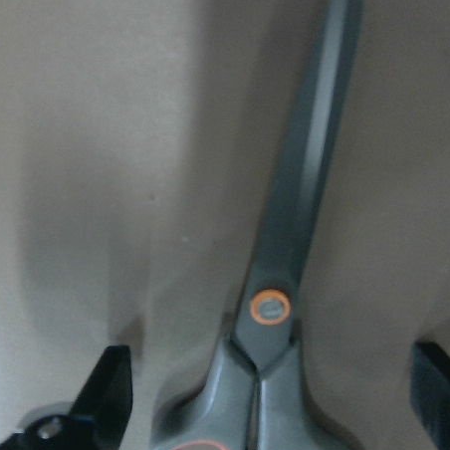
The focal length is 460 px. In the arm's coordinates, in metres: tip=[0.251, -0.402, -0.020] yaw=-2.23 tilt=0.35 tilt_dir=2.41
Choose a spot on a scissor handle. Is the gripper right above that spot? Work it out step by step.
Scissor handle: pixel (213, 420)
Going straight down, the gripper lands at: (268, 388)
Error right in the image ≈ -0.018 m
Error up in the image ≈ 0.002 m
Image right, in the arm's axes = (cos(yaw), sin(yaw)) = (cos(-2.23), sin(-2.23)) = (-0.612, -0.790)
Image up, in the arm's axes = (-sin(yaw), cos(yaw)) = (0.790, -0.612)
Move = error right × image right + error up × image up = -0.018 × (-0.612, -0.790) + 0.002 × (0.790, -0.612) = (0.013, 0.013) m
Goal = tip + move = (0.251, -0.402) + (0.013, 0.013) = (0.264, -0.389) m
Distance to move = √(0.013² + 0.013²) = 0.018 m
Lined up (within 0.02 m)? 0.018 < 0.02, so yes
